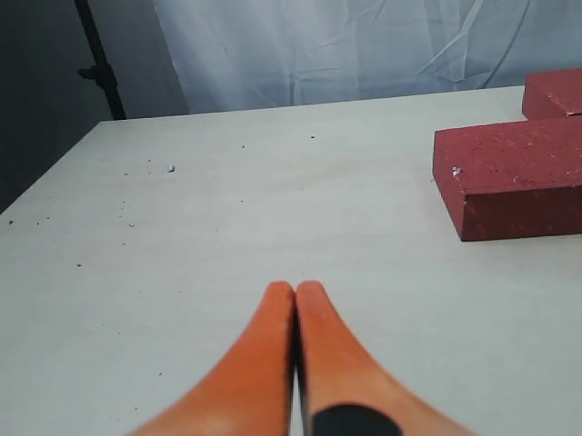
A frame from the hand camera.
- the point at <507, 216> depth estimate: 37cm
- the point at <212, 144> depth value: 61cm
- the point at <419, 121> z distance from camera: 59cm
- the point at <530, 195> observed depth: 36cm
- farther target (the point at <323, 236>, the point at <260, 395>): the point at <323, 236>
- the point at <422, 49> distance from viewpoint: 65cm
- the point at <422, 49> / the point at <323, 236> distance: 38cm
